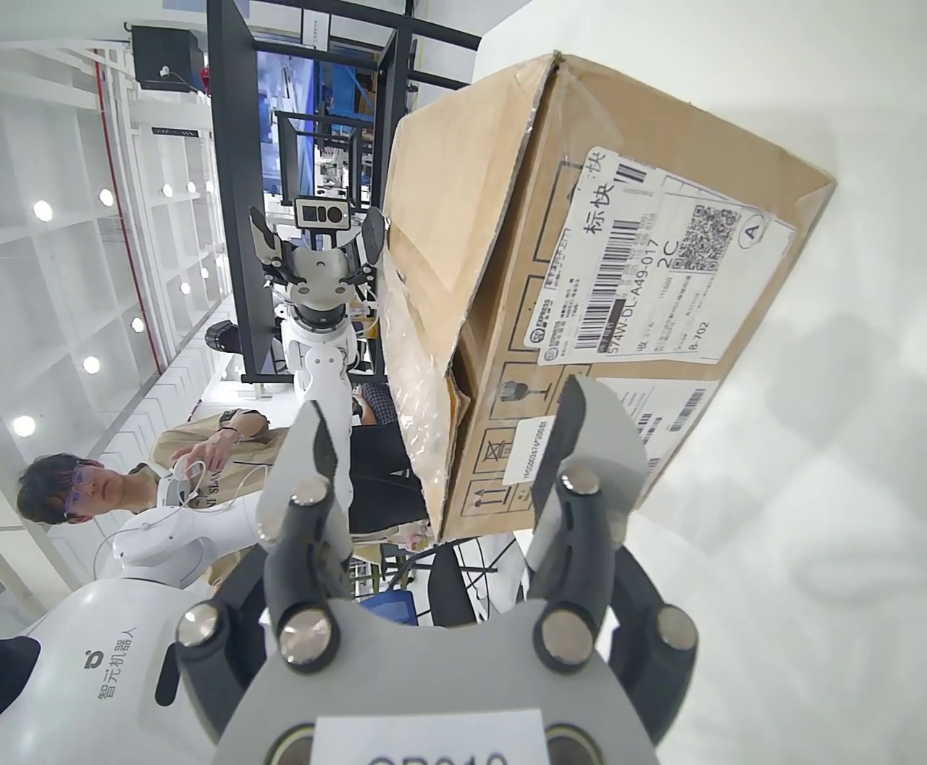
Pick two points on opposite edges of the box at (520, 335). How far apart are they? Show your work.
Real size ≈ 22.3 cm
Endpoints: (428, 508), (653, 89)
Size in pixels = √((653 - 428)² + (508 - 89)²) = 476 px
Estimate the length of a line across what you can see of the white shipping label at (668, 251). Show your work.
Real size ≈ 8.0 cm
Endpoints: (628, 360), (694, 184)
Size in pixels = √((694 - 628)² + (360 - 184)²) = 188 px
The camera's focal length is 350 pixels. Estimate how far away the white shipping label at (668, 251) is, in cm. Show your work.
Distance = focal length · real size / size in pixels = 350 · 8.0 / 188 = 14.9 cm
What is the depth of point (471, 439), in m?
0.177
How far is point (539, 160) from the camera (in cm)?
11.2
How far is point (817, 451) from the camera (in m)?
0.161
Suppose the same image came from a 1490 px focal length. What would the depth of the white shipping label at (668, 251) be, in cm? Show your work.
Distance = focal length · real size / size in pixels = 1490 · 8.0 / 188 = 63.4 cm
